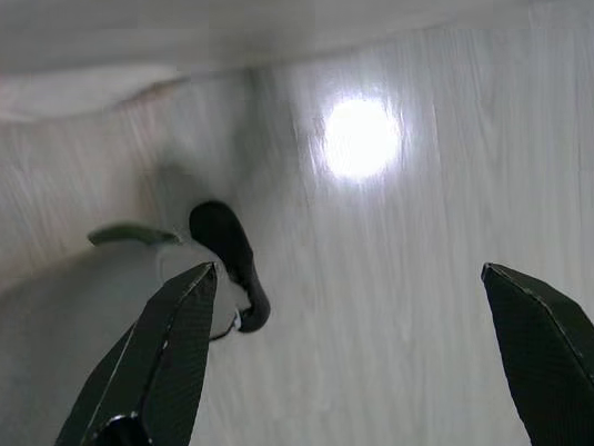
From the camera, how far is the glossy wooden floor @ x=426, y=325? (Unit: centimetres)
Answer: Depth: 64.2cm.
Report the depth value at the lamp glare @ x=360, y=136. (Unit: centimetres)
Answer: 58.4cm from the camera.
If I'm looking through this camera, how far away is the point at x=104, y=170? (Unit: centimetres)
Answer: Maybe 58.8cm.
